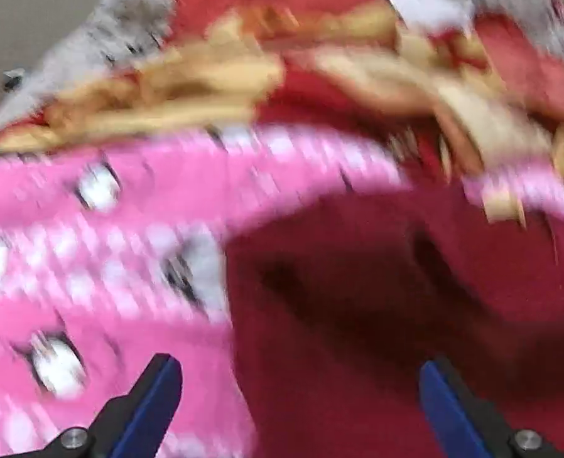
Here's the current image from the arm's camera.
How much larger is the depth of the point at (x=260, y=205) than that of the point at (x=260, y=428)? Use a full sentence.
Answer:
Seen from the camera, the point at (x=260, y=205) lies further off than the point at (x=260, y=428) by about 3.3 in.
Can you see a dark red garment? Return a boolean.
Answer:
true
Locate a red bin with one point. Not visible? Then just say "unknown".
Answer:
unknown
